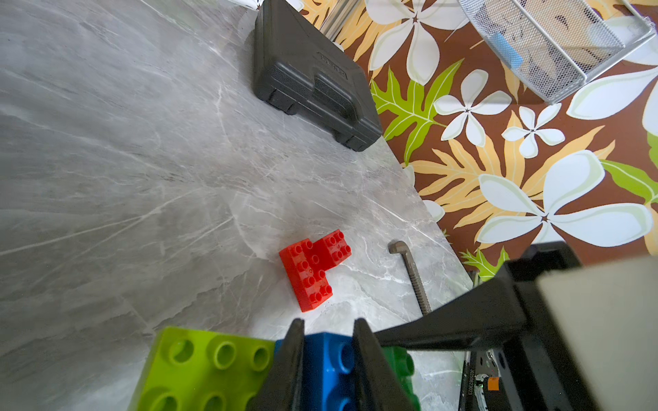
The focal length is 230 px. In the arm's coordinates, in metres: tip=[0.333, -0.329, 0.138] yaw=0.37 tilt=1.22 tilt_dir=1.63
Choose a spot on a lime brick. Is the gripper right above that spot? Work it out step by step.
Lime brick: pixel (199, 363)
Where the gripper would land: (327, 333)
Error right in the picture ≈ -0.042 m
Error up in the picture ≈ -0.011 m
Picture right, in the arm's axes = (cos(yaw), sin(yaw)) = (cos(0.37), sin(0.37)) = (0.932, 0.362)
Picture up, in the arm's axes = (-sin(yaw), cos(yaw)) = (-0.362, 0.932)
Move = error right × picture right + error up × picture up = -0.042 × (0.932, 0.362) + (-0.011) × (-0.362, 0.932) = (-0.035, -0.025) m
Goal = tip + move = (0.333, -0.329) + (-0.035, -0.025) = (0.298, -0.354) m
Distance to move = √((-0.035)² + (-0.025)²) = 0.043 m
Lined up (within 0.02 m)? 0.043 ≥ 0.02, so no
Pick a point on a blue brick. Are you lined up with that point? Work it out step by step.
Blue brick: pixel (329, 366)
Where the gripper would land: (327, 333)
Error right in the picture ≈ -0.006 m
Error up in the picture ≈ -0.012 m
Picture right, in the arm's axes = (cos(yaw), sin(yaw)) = (cos(0.37), sin(0.37)) = (0.932, 0.362)
Picture up, in the arm's axes = (-sin(yaw), cos(yaw)) = (-0.362, 0.932)
Move = error right × picture right + error up × picture up = -0.006 × (0.932, 0.362) + (-0.012) × (-0.362, 0.932) = (-0.001, -0.013) m
Goal = tip + move = (0.333, -0.329) + (-0.001, -0.013) = (0.332, -0.342) m
Distance to move = √((-0.001)² + (-0.013)²) = 0.013 m
Lined up (within 0.02 m)? 0.013 < 0.02, so yes
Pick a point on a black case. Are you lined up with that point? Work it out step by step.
Black case: pixel (309, 82)
Where the gripper would land: (327, 333)
Error right in the picture ≈ 0.019 m (measured parallel to the ground, though from here the point appears left of the landing spot)
Error up in the picture ≈ 0.303 m
Picture right, in the arm's axes = (cos(yaw), sin(yaw)) = (cos(0.37), sin(0.37)) = (0.932, 0.362)
Picture up, in the arm's axes = (-sin(yaw), cos(yaw)) = (-0.362, 0.932)
Move = error right × picture right + error up × picture up = 0.019 × (0.932, 0.362) + 0.303 × (-0.362, 0.932) = (-0.092, 0.289) m
Goal = tip + move = (0.333, -0.329) + (-0.092, 0.289) = (0.241, -0.040) m
Distance to move = √((-0.092)² + 0.289²) = 0.303 m
Lined up (within 0.02 m)? 0.303 ≥ 0.02, so no
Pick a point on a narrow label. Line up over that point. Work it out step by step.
Narrow label: pixel (470, 382)
Where the gripper would land: (327, 333)
Error right in the picture ≈ 0.400 m
Error up in the picture ≈ -0.012 m
Picture right, in the arm's axes = (cos(yaw), sin(yaw)) = (cos(0.37), sin(0.37)) = (0.932, 0.362)
Picture up, in the arm's axes = (-sin(yaw), cos(yaw)) = (-0.362, 0.932)
Move = error right × picture right + error up × picture up = 0.400 × (0.932, 0.362) + (-0.012) × (-0.362, 0.932) = (0.377, 0.134) m
Goal = tip + move = (0.333, -0.329) + (0.377, 0.134) = (0.710, -0.195) m
Distance to move = √(0.377² + 0.134²) = 0.400 m
Lined up to begin with (within 0.02 m)? 0.400 ≥ 0.02, so no
